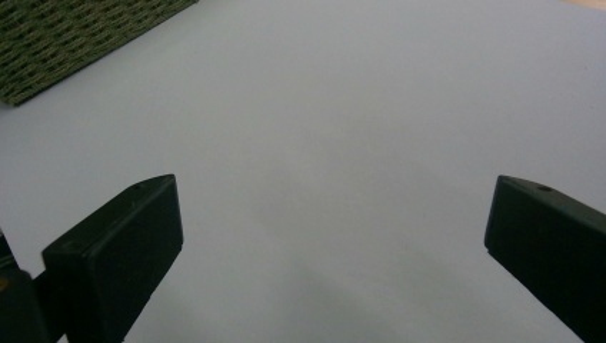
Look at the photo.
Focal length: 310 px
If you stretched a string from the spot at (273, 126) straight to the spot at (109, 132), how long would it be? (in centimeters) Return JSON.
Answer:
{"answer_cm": 15.8}
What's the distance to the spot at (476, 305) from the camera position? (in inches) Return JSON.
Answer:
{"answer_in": 7.0}
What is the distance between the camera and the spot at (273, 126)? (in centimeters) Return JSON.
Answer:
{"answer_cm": 26.9}
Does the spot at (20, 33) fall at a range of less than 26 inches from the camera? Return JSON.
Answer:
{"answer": true}
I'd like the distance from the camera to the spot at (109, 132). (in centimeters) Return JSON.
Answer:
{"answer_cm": 29.0}
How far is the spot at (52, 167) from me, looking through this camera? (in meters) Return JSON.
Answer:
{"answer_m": 0.274}
